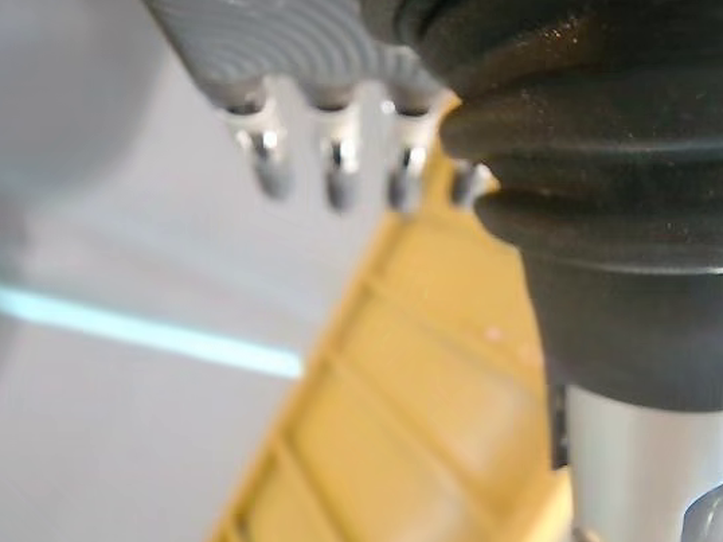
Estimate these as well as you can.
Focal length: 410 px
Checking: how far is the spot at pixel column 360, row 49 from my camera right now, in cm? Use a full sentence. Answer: The z-distance from the camera to the spot at pixel column 360, row 49 is 11.5 centimeters.
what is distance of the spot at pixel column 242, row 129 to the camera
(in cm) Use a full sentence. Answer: The camera's distance to the spot at pixel column 242, row 129 comes out to 13.5 centimeters.
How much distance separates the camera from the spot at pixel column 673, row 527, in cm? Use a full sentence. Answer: The spot at pixel column 673, row 527 lies at roughly 8.7 centimeters from the camera.
